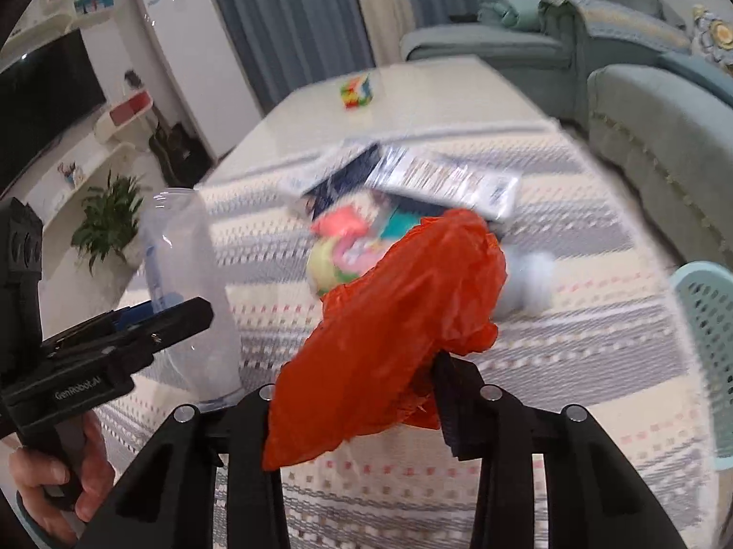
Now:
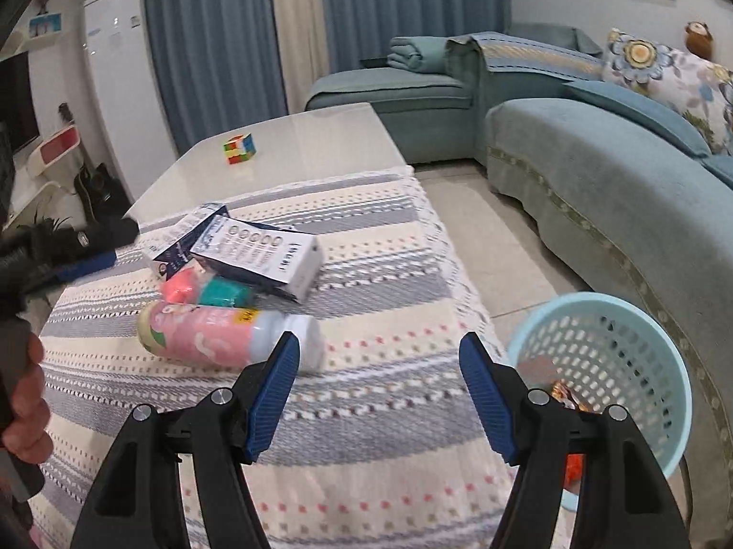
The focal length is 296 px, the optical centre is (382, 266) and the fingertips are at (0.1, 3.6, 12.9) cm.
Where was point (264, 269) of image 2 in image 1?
[471, 205]
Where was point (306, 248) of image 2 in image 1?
[515, 185]
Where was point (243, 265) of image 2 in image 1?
[440, 200]
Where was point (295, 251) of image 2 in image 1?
[505, 187]
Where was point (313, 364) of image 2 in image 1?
[546, 306]
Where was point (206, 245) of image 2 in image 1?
[385, 179]
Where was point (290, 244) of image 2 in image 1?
[496, 180]
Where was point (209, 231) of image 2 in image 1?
[385, 165]
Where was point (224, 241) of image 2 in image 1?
[409, 175]
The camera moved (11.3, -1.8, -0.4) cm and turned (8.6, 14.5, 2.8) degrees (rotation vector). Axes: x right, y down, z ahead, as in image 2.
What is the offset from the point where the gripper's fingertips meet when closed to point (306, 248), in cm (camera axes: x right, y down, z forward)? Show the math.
Match in image 1: (515, 185)
Lens distortion: too large to triangulate
Depth ≈ 25.2 cm
Right of the camera = (x − centre x) × depth / focal length = (306 − 382) × 25.2 / 296 = -6.5 cm
Down from the camera = (y − centre y) × depth / focal length = (248 − 266) × 25.2 / 296 = -1.5 cm
Offset = (right, down, depth) − fingertips = (-6.5, -1.5, 25.2) − (0.1, 3.6, 12.9) = (-6.6, -5.1, 12.3) cm
Is that point where the fingertips would close? no
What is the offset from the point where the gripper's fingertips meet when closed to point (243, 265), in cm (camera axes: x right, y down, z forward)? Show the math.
Match in image 1: (440, 200)
Lens distortion: too large to triangulate
Depth ≈ 24.7 cm
Right of the camera ≈ -12.5 cm
Down from the camera ≈ -0.1 cm
Offset = (right, down, depth) − fingertips = (-12.5, -0.1, 24.7) − (0.1, 3.6, 12.9) = (-12.6, -3.7, 11.8) cm
Is that point where the fingertips would close? no
